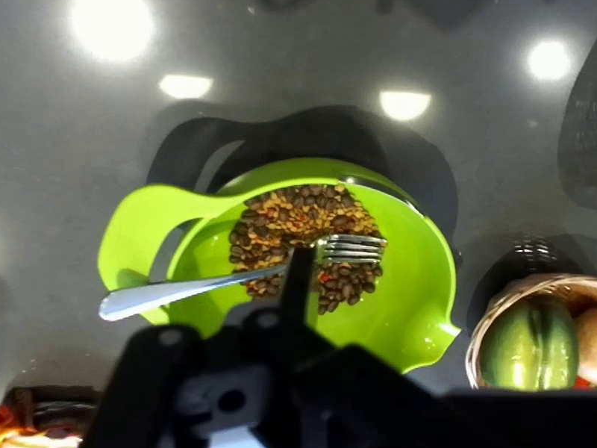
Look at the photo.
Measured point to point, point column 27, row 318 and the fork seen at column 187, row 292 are 17 centimetres apart.
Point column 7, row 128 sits 38 centimetres from the camera.
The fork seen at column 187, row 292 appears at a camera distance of 35 centimetres.
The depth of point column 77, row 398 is 49 centimetres.
